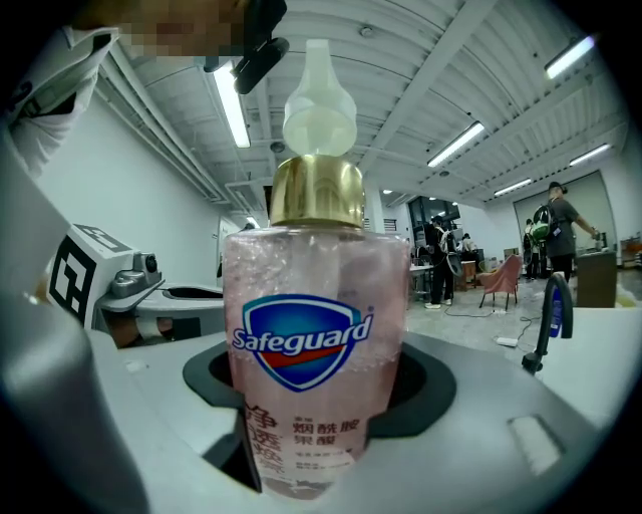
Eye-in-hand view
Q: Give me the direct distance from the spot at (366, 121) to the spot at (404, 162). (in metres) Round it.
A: 1.3 m
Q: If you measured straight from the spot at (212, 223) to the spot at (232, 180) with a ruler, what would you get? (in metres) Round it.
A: 1.1 m
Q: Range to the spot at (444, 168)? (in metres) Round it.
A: 2.4 m
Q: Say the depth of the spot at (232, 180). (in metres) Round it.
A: 2.7 m
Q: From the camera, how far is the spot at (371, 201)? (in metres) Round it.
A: 2.8 m
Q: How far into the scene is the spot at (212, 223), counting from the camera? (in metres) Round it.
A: 3.0 m
